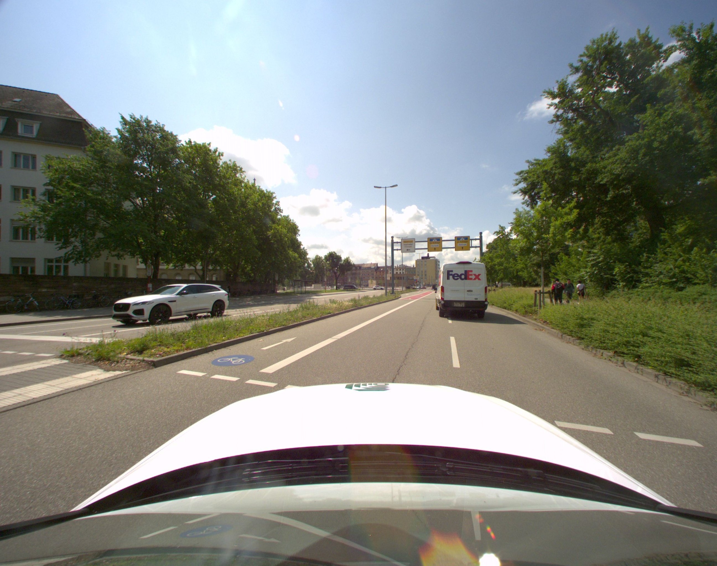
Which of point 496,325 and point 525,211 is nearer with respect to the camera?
point 496,325

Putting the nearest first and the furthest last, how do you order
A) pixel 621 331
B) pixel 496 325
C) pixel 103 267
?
pixel 621 331
pixel 496 325
pixel 103 267

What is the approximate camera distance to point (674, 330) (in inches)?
167

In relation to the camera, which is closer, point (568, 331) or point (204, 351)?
point (204, 351)

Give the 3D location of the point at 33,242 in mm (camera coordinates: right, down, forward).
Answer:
(-31161, -3619, 25292)

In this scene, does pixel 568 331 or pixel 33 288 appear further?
pixel 33 288

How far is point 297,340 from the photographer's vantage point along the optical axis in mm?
6838

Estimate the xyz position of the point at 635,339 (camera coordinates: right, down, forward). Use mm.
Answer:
(5040, 1070, 4970)

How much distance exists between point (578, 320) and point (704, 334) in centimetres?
316

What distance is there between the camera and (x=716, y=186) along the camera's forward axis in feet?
52.6

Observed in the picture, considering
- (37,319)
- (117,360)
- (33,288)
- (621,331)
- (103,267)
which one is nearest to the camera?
(117,360)

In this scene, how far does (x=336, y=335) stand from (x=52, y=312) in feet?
66.9

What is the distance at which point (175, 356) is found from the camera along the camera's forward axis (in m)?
5.02

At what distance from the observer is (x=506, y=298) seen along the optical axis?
50.5ft

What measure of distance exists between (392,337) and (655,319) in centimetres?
528

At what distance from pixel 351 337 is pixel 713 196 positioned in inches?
1040

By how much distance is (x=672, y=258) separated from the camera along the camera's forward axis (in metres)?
13.3

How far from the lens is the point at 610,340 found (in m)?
5.49

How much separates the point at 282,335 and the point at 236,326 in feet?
4.49

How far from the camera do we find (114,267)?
31.8 m

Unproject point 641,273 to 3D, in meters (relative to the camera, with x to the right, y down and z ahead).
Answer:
(15.11, -0.41, 14.58)

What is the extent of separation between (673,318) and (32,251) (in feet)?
138

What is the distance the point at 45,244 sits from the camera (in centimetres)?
2540
